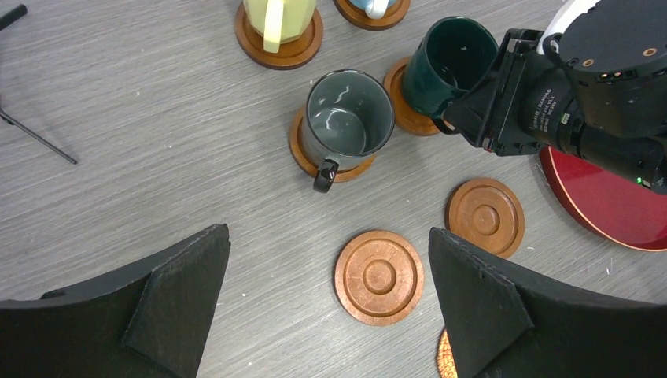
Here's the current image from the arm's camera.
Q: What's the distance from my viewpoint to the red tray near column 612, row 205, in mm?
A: roughly 484 mm
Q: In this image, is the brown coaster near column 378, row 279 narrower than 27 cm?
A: yep
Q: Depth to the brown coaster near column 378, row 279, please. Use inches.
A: roughly 15.8 in
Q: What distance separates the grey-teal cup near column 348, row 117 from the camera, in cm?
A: roughly 41.2 cm
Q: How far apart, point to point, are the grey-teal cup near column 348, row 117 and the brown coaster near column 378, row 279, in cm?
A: roughly 19.7 cm
